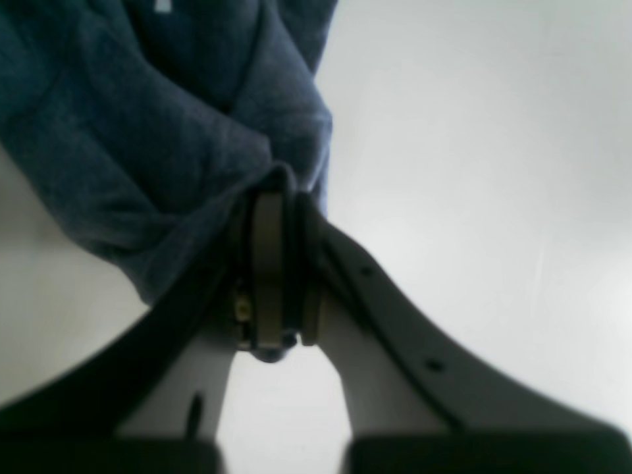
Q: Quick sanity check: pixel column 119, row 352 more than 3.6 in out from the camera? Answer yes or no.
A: no
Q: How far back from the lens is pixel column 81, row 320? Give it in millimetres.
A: 155 mm
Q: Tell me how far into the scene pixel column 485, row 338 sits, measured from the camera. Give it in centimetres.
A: 23.0 cm
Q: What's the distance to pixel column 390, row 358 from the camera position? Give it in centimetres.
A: 6.2 cm
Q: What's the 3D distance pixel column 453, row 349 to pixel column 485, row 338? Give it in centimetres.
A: 18.8 cm
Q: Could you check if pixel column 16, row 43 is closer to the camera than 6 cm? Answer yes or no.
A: no
